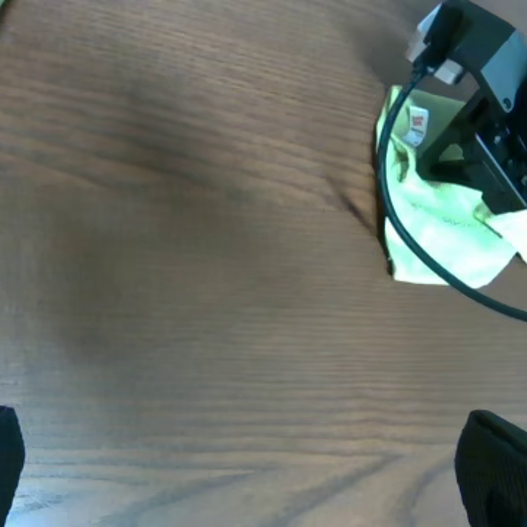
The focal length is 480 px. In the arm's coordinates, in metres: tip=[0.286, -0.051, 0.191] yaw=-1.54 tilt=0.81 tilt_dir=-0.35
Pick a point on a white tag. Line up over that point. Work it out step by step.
White tag: at (417, 111)
Spot straight below the gripper: (106, 409)
Error right in the image ≈ 0.239 m
Error up in the image ≈ 0.244 m
Image right, in the arm's axes = (cos(yaw), sin(yaw)) = (cos(-1.54), sin(-1.54)) = (0.031, -1.000)
Image up, in the arm's axes = (-sin(yaw), cos(yaw)) = (1.000, 0.031)
Move = error right · image right + error up · image up = 0.239 · (0.031, -1.000) + 0.244 · (1.000, 0.031) = (0.251, -0.231) m
Goal = tip + move = (0.286, -0.051) + (0.251, -0.231) = (0.537, -0.282) m
Length of the move = √(0.251² + (-0.231)²) = 0.341 m
Lined up to begin with (within 0.02 m)? 0.341 ≥ 0.02, so no
